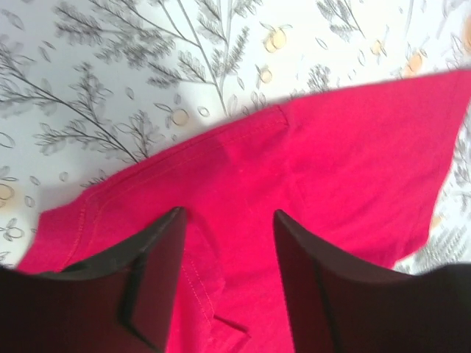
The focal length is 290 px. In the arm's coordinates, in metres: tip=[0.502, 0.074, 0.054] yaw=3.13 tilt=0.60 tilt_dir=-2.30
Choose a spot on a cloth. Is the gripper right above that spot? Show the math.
Cloth: pixel (354, 161)
Where the gripper would land: (206, 188)
Error right in the image ≈ 0.116 m
Error up in the image ≈ 0.000 m
Image right, in the arm's axes = (cos(yaw), sin(yaw)) = (cos(3.13), sin(3.13)) = (-1.000, 0.012)
Image up, in the arm's axes = (-sin(yaw), cos(yaw)) = (-0.012, -1.000)
Move = error right · image right + error up · image up = 0.116 · (-1.000, 0.012) + 0.000 · (-0.012, -1.000) = (-0.116, 0.001) m
Target = tip + move = (0.502, 0.074) + (-0.116, 0.001) = (0.386, 0.075) m
Length of the move = √((-0.116)² + 0.001²) = 0.116 m
Lined up (within 0.02 m)? 0.116 ≥ 0.02, so no
